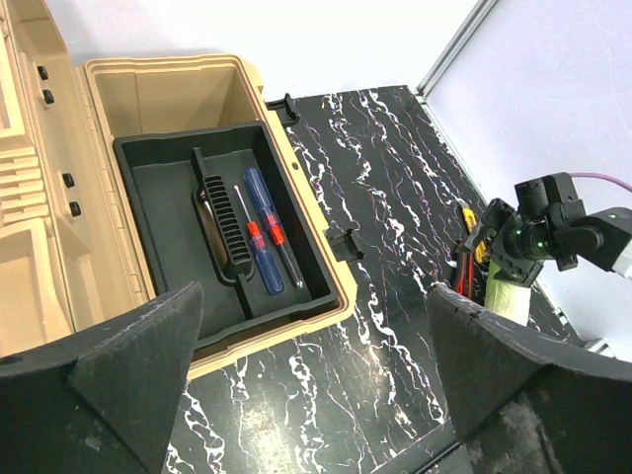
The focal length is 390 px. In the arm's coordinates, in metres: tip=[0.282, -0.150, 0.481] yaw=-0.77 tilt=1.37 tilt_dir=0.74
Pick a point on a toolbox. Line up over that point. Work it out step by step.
Toolbox: at (109, 140)
Going straight down, the gripper lands at: (212, 402)
Gap right in the picture ≈ -0.178 m
Gap up in the picture ≈ 0.276 m
Picture right, in the arm's axes = (cos(yaw), sin(yaw)) = (cos(-0.77), sin(-0.77)) = (0.718, -0.696)
Picture up, in the arm's axes = (-sin(yaw), cos(yaw)) = (0.696, 0.718)
Move = gap right * picture right + gap up * picture up = -0.178 * (0.718, -0.696) + 0.276 * (0.696, 0.718) = (0.064, 0.322) m
New position = tip + move = (0.282, -0.150) + (0.064, 0.322) = (0.346, 0.172) m
Distance to move = sqrt(0.064^2 + 0.322^2) = 0.328 m
Lined up to begin with (within 0.02 m)? 0.328 >= 0.02, so no
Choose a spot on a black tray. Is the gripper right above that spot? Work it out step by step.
Black tray: at (174, 224)
Going straight down, the gripper lands at: (212, 402)
Gap right in the picture ≈ -0.087 m
Gap up in the picture ≈ 0.200 m
Picture right, in the arm's axes = (cos(yaw), sin(yaw)) = (cos(-0.77), sin(-0.77)) = (0.718, -0.696)
Picture up, in the arm's axes = (-sin(yaw), cos(yaw)) = (0.696, 0.718)
Move = gap right * picture right + gap up * picture up = -0.087 * (0.718, -0.696) + 0.200 * (0.696, 0.718) = (0.077, 0.204) m
New position = tip + move = (0.282, -0.150) + (0.077, 0.204) = (0.359, 0.054) m
Distance to move = sqrt(0.077^2 + 0.204^2) = 0.218 m
Lined up (within 0.02 m)? 0.218 >= 0.02, so no
